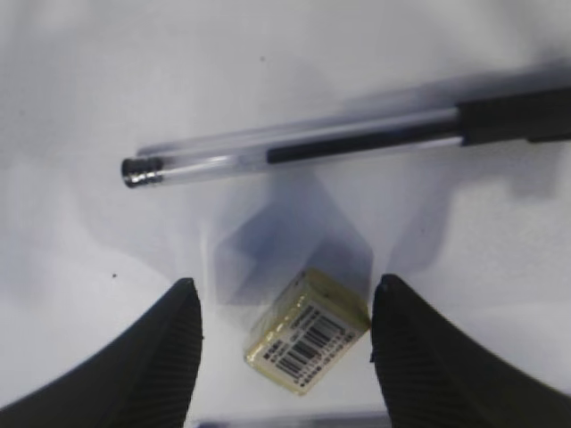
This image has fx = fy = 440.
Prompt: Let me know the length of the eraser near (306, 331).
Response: 35 millimeters

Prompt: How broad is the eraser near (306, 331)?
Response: 24 millimeters

